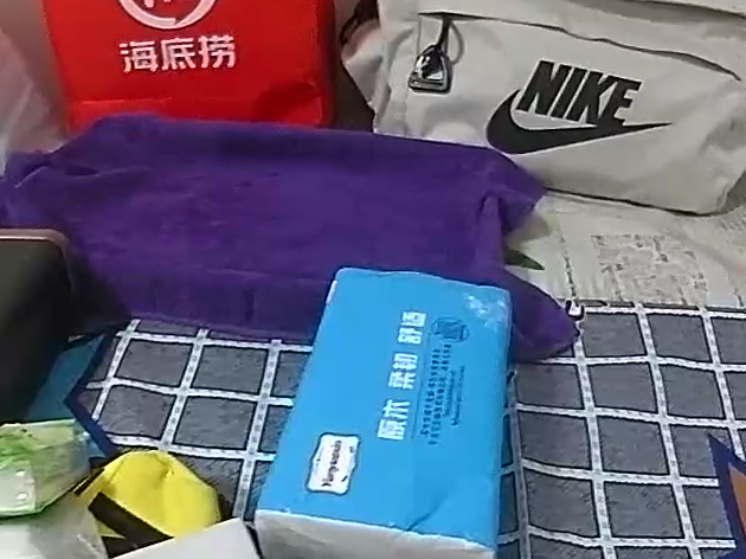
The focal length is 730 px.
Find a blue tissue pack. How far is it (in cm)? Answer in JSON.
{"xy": [380, 502], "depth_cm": 25.3}
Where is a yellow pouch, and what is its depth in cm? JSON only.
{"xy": [156, 487], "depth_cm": 30.2}
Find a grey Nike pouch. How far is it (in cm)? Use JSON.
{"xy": [623, 85], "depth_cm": 46.5}
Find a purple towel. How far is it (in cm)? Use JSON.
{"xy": [216, 224], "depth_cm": 49.9}
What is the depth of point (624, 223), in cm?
48.4
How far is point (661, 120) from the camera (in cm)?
46.8
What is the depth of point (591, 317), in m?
0.394
